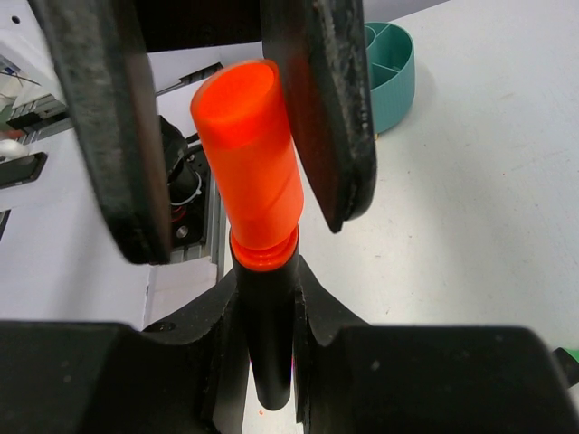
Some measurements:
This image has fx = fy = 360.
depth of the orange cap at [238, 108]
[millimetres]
Roughly 62 millimetres.

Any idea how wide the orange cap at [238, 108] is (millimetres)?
Roughly 17 millimetres.

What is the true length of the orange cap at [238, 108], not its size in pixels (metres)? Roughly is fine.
Roughly 0.05 metres.

